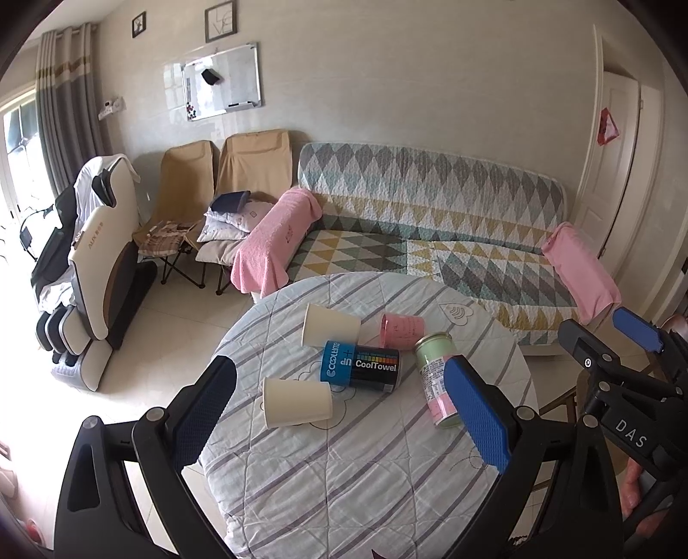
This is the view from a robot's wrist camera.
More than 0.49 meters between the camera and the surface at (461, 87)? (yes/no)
Yes

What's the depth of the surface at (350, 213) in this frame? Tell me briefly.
It's about 1.37 meters away.

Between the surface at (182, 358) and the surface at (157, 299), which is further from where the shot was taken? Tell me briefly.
The surface at (157, 299) is further away.

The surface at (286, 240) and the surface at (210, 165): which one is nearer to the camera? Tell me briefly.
The surface at (286, 240) is nearer.

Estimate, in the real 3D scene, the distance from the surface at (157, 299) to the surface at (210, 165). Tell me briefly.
It comes to 0.99 meters.

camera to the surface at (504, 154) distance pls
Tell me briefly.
Roughly 1.21 meters.

